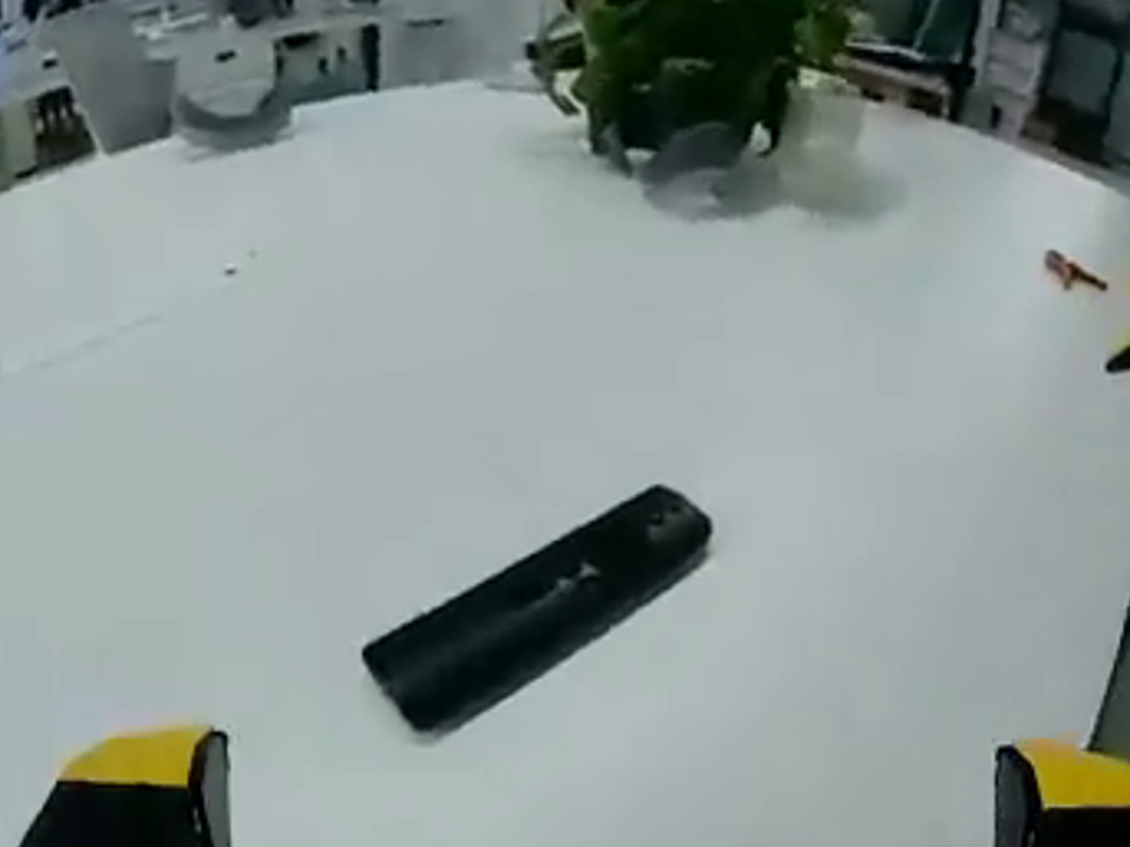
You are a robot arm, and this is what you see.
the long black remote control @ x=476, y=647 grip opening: 3.9 cm.
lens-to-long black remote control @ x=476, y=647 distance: 22.6 cm.
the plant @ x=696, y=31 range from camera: 63.6 cm.
